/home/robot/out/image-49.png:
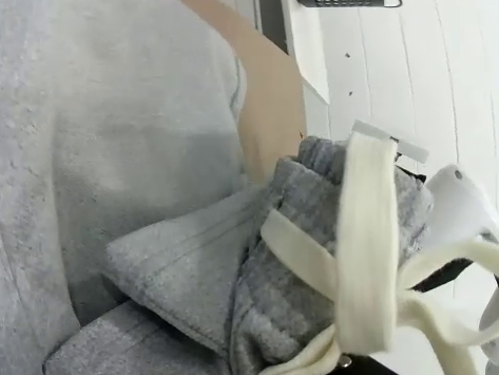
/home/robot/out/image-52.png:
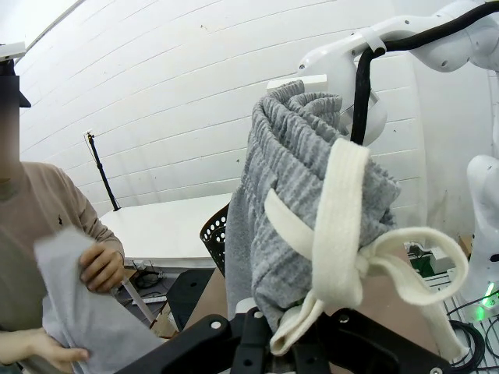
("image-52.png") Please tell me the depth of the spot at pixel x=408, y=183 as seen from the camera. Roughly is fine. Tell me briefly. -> Around 1.58 meters.
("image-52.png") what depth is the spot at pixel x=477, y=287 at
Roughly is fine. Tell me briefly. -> Maybe 0.55 meters.
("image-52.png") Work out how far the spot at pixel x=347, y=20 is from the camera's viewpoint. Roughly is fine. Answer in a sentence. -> That's 1.37 meters.
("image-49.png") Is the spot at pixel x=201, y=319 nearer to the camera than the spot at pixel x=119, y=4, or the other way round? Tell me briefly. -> The spot at pixel x=201, y=319, I think.
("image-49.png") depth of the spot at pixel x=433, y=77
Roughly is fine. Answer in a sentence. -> It's roughly 1.50 meters from the lens.
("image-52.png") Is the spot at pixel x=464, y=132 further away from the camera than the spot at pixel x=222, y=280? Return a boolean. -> True
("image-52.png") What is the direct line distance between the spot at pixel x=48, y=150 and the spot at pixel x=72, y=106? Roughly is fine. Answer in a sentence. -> I get 0.62 meters.
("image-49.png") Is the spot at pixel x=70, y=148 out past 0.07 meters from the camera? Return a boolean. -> True
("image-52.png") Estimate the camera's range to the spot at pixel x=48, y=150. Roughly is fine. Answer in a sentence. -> I'd say 2.26 meters.
